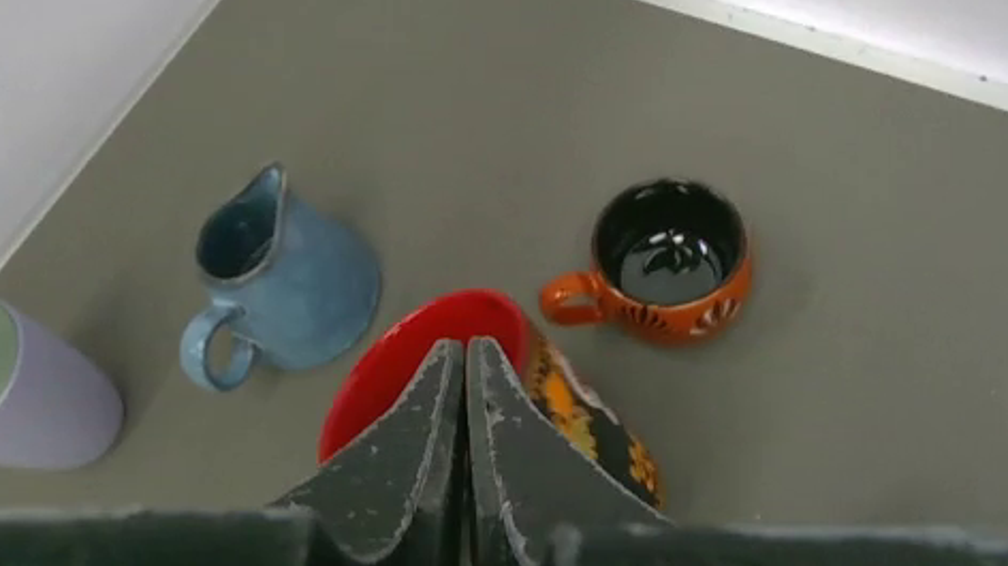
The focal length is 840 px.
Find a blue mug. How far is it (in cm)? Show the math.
Location: (289, 278)
Endpoints: (189, 372), (338, 222)
Size in pixels = √((338 - 189)² + (372 - 222)²) = 211 px
Real size ≈ 11.3 cm
Distance = focal length × real size / size in pixels = 840 × 11.3 / 211 = 45.0 cm
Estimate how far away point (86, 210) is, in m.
0.579
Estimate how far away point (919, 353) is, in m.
0.417
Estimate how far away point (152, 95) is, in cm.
61.6
